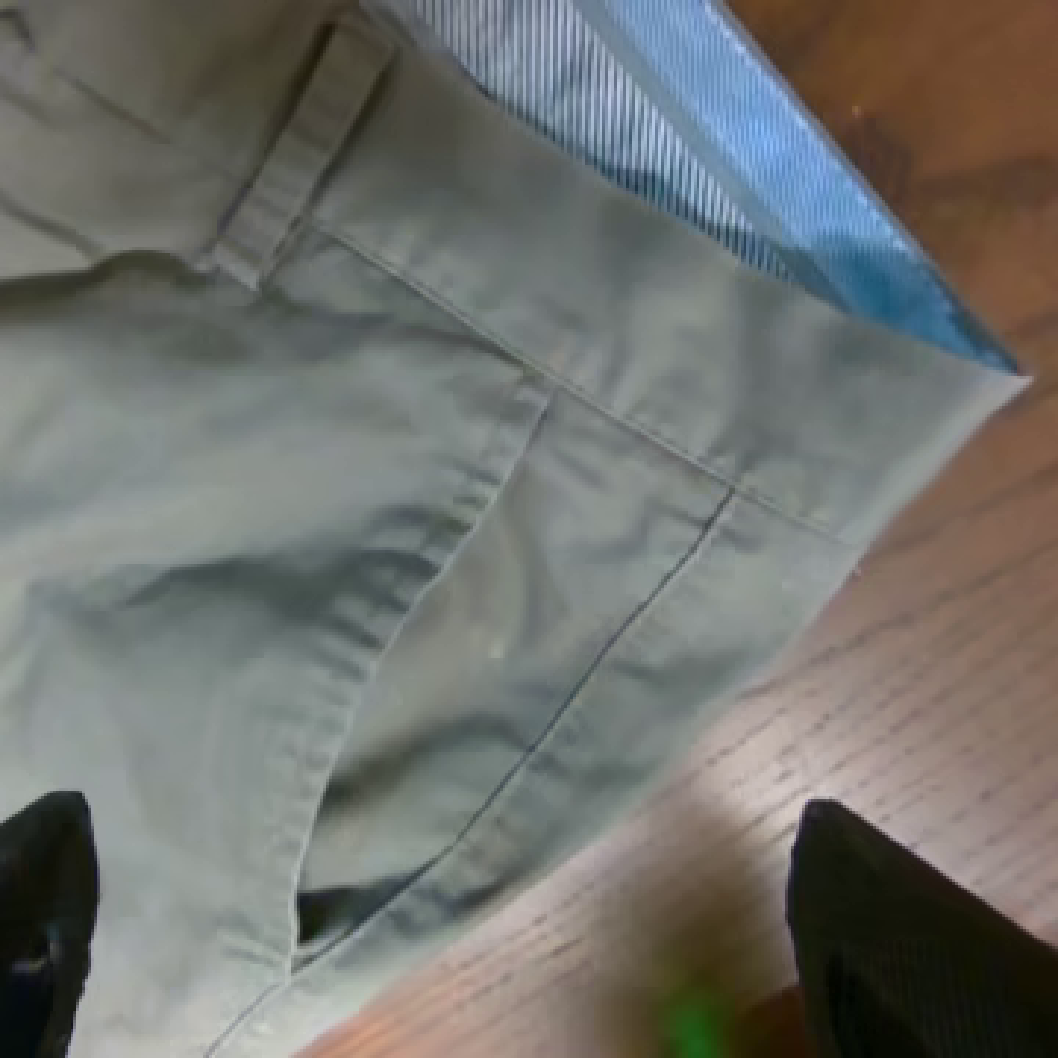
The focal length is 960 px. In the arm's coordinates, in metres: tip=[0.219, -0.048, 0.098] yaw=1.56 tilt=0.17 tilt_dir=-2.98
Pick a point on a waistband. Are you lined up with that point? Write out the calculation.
Waistband: at (821, 409)
Going straight down, the gripper lands at: (462, 554)
Error right in the image ~ 0.071 m
Error up in the image ~ 0.033 m
Image right, in the arm's axes = (cos(yaw), sin(yaw)) = (cos(1.56), sin(1.56)) = (0.011, 1.000)
Image up, in the arm's axes = (-sin(yaw), cos(yaw)) = (-1.000, 0.011)
Move = error right * image right + error up * image up = 0.071 * (0.011, 1.000) + 0.033 * (-1.000, 0.011) = (-0.032, 0.071) m
New position = tip + move = (0.219, -0.048) + (-0.032, 0.071) = (0.187, 0.023) m
Distance to move = sqrt((-0.032)**2 + 0.071**2) = 0.078 m
Lined up (within 0.02 m)? 0.078 >= 0.02, so no
